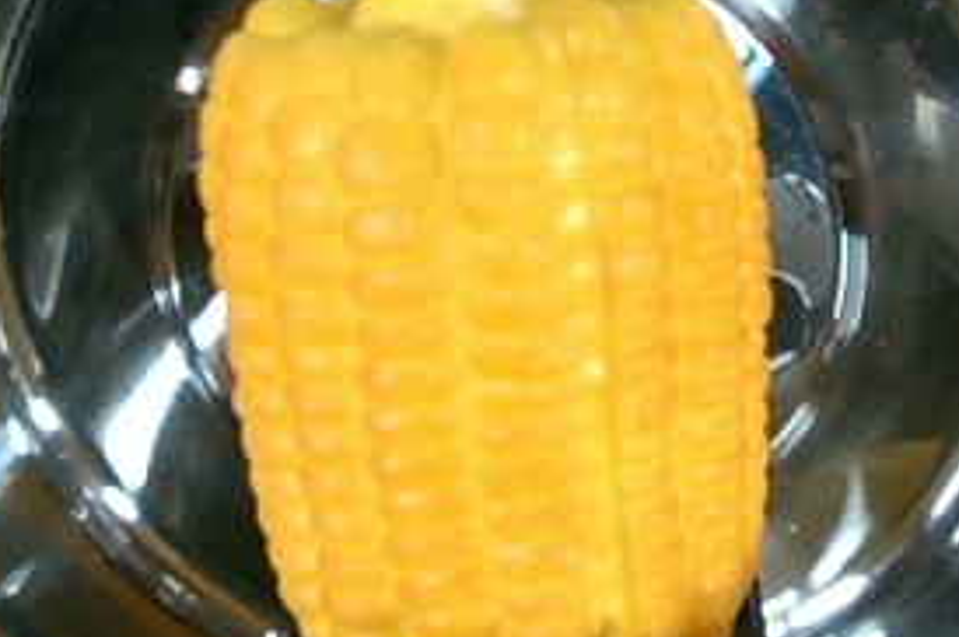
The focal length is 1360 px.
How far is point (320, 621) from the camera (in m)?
0.124
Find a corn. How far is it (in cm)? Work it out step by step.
Pixel: (495, 334)
Edge pixels: (228, 348), (773, 252)
Span in pixels = sqrt((773 - 228)**2 + (348 - 252)**2) = 553 px
True span ~ 4.9 cm
Distance from the camera = focal length * true span / span in pixels = 1360 * 4.9 / 553 = 12.1 cm
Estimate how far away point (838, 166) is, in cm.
26.1
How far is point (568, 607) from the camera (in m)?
0.120
